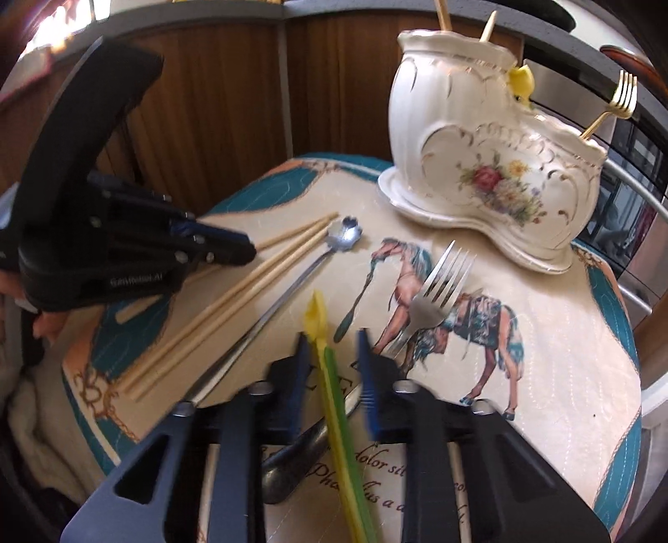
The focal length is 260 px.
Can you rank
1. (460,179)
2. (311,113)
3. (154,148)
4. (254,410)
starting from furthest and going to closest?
(311,113) > (154,148) > (460,179) > (254,410)

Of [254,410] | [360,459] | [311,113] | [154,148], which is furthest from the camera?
[311,113]

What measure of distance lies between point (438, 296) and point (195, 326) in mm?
149

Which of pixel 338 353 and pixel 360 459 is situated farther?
pixel 338 353

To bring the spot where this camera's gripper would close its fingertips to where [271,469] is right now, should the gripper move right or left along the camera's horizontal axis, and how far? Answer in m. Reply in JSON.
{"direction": "left", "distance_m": 0.028}

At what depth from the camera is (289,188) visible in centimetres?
23.6

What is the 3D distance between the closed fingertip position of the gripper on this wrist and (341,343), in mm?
4

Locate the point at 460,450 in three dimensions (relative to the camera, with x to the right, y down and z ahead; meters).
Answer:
(0.040, 0.055, 0.060)

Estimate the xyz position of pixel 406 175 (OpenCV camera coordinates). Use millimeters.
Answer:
(53, -73, 172)

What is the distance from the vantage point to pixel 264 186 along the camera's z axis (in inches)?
9.41

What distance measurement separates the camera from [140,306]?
14.2 centimetres

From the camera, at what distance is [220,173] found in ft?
1.403

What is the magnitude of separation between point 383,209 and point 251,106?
1.312ft

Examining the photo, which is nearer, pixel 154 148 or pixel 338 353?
pixel 338 353

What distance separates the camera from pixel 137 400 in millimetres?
100

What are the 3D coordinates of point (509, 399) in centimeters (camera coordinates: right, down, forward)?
(9.3, 6.5, 10.1)

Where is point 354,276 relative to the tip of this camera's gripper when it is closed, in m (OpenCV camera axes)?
(0.012, -0.036, 0.034)

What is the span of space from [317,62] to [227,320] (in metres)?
0.523

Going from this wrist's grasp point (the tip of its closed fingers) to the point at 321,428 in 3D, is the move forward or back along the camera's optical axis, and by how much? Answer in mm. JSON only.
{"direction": "back", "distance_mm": 29}

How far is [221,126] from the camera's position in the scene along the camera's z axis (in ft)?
1.234

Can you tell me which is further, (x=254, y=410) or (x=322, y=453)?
(x=322, y=453)

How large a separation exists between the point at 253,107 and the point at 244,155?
105 millimetres

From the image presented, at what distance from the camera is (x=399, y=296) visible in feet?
0.498

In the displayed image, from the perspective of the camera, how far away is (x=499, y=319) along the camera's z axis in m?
0.137

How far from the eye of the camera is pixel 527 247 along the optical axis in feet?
0.477

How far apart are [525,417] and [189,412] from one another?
15.2 centimetres

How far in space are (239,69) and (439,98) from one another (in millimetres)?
430
